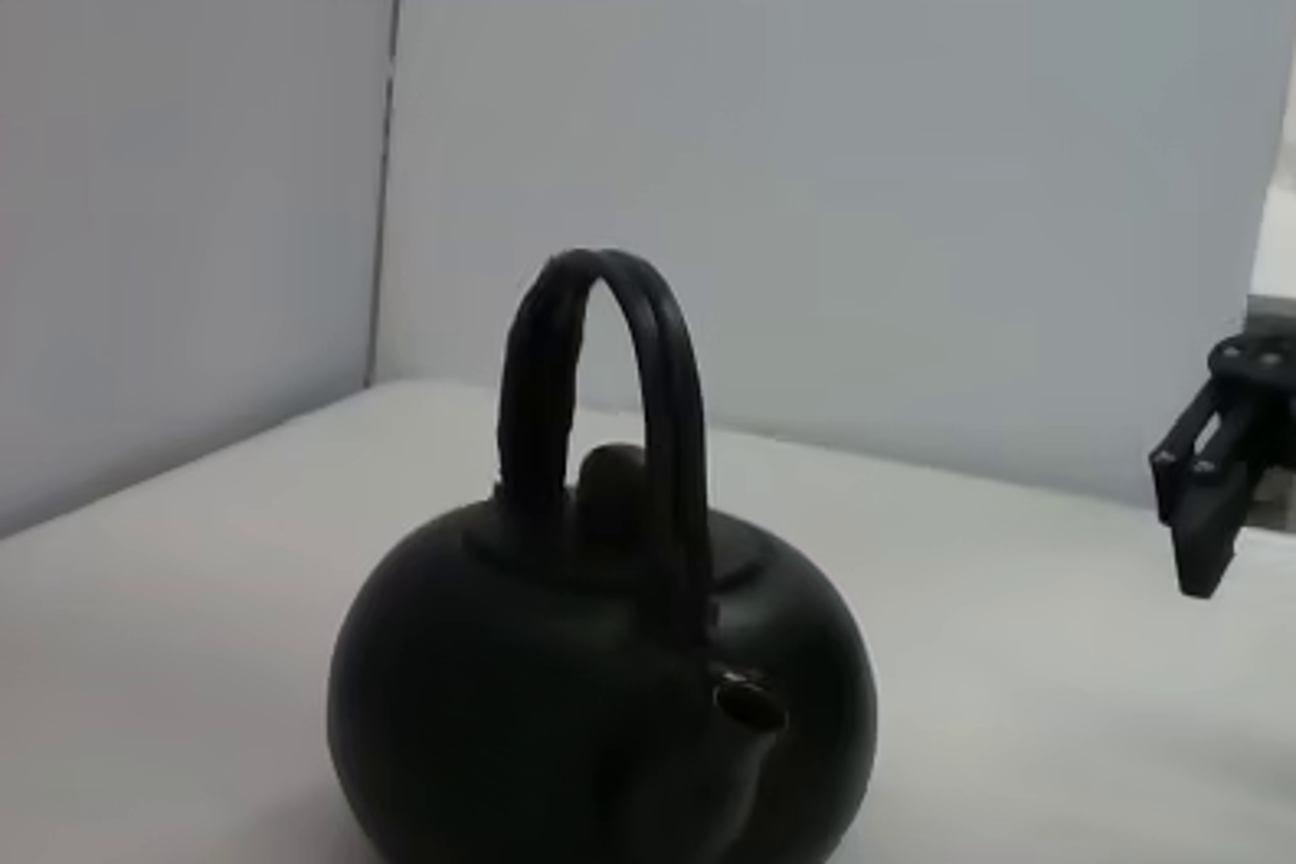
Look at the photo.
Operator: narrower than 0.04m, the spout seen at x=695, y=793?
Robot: Yes.
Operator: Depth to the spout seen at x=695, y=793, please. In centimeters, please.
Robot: 43.1
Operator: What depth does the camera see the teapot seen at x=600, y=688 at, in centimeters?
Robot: 43.6
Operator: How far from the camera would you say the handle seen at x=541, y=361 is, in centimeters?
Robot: 47.2
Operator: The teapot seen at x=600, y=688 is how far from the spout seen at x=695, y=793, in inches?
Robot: 1.2
